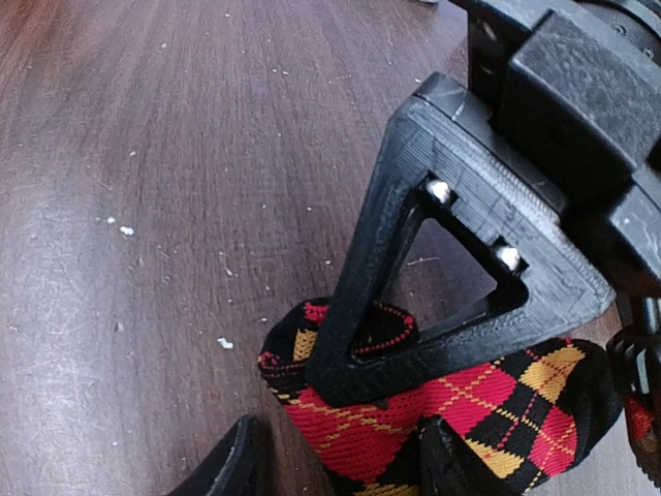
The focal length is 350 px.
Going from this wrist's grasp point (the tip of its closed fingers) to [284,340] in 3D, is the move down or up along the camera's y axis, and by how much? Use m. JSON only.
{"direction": "up", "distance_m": 0.025}

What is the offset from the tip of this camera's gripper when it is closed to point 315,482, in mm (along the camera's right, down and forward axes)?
(-8, 21, 3)

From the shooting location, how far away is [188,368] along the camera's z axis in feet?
0.31

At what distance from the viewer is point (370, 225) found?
0.08m

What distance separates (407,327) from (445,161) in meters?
0.05

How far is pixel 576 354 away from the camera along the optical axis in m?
0.14

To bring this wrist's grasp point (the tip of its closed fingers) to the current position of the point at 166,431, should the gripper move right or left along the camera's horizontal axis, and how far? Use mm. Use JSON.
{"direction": "left", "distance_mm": 51}

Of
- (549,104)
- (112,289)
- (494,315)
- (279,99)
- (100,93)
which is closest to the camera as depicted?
(549,104)

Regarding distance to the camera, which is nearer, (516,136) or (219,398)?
(516,136)

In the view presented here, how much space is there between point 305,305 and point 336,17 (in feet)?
0.66

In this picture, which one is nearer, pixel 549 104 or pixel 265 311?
pixel 549 104

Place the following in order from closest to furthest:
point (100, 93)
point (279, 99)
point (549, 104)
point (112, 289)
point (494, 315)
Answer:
point (549, 104), point (494, 315), point (112, 289), point (100, 93), point (279, 99)

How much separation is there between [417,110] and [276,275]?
73 mm

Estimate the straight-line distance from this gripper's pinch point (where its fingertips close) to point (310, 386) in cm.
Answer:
1.7

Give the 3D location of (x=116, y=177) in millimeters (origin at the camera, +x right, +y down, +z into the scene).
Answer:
(-80, -25, 108)

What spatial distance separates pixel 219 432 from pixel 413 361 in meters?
0.06

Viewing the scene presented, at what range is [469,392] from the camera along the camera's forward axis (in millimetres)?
120

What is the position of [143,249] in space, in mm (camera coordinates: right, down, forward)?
(-63, 1, 103)

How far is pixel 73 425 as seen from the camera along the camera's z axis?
0.07 meters

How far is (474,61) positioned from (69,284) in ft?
0.42

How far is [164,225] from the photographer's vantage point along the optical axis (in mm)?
109

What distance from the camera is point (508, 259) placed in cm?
6.8

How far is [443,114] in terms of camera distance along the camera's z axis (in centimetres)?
6.8

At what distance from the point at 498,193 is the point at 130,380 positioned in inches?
4.25

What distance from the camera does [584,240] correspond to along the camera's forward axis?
5.6 centimetres

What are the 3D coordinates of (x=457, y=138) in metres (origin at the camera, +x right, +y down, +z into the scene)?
(0.025, -0.022, 0.067)
